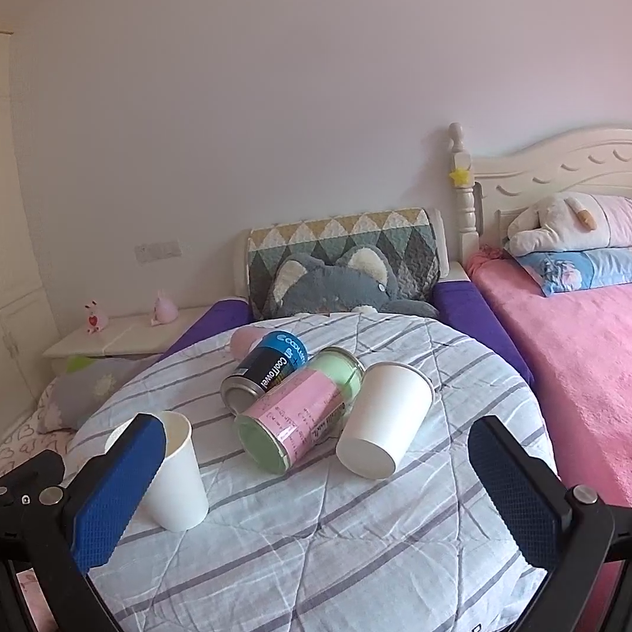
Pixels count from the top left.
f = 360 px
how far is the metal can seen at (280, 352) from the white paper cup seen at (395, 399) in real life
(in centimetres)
Roughly 16.9 centimetres
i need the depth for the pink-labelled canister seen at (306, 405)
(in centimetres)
Roughly 31.8 centimetres
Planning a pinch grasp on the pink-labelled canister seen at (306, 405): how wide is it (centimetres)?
Roughly 6.5 centimetres
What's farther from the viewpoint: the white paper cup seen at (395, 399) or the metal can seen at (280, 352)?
The metal can
